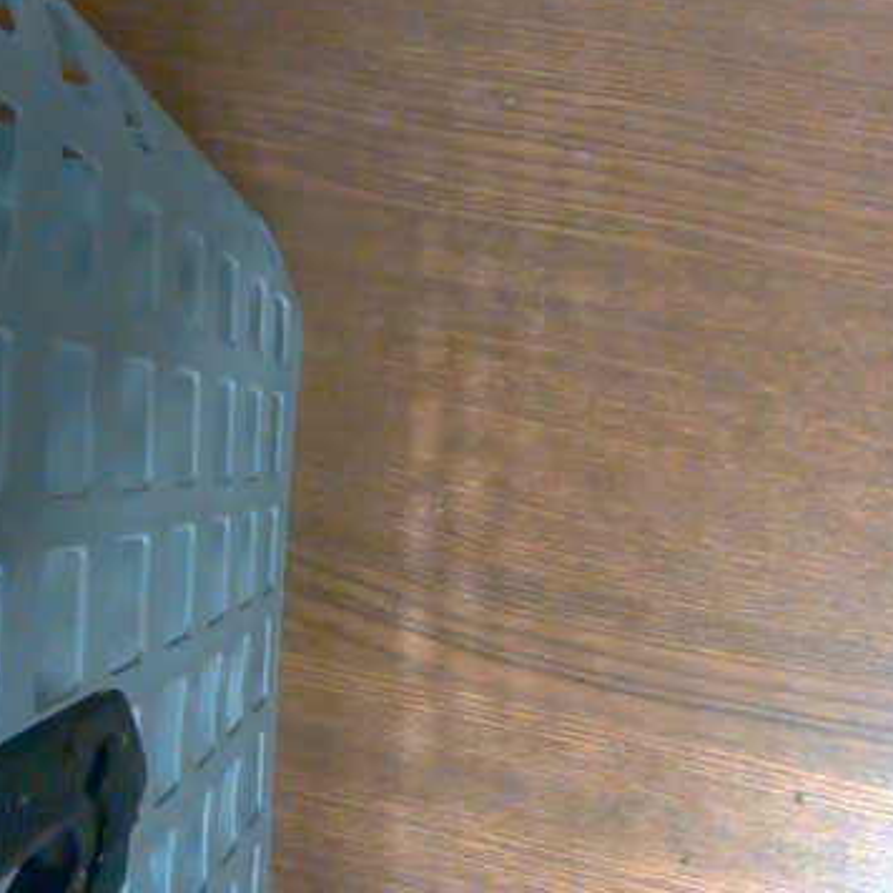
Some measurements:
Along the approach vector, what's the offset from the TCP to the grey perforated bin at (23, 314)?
5.3 centimeters.
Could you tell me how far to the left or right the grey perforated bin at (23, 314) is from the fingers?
Left 8.2 centimeters.
